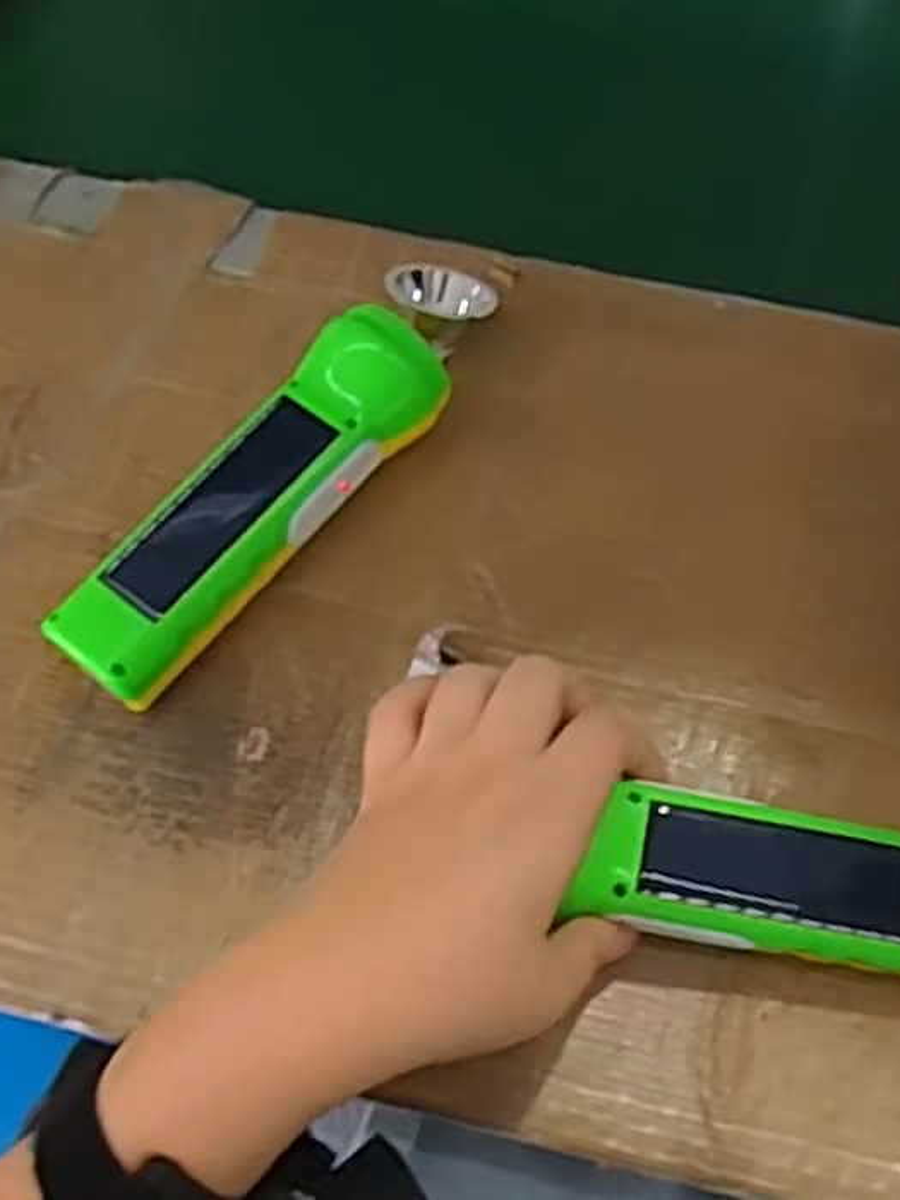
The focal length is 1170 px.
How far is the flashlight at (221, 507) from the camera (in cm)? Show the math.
Opposite edges: (418, 329), (86, 675)
Actual span ≈ 17.1 cm
Span in the image = √((418 - 86)² + (675 - 329)²) = 480 px
Distance from the camera = focal length × actual span / span in the image = 1170 × 17.1 / 480 = 41.7 cm
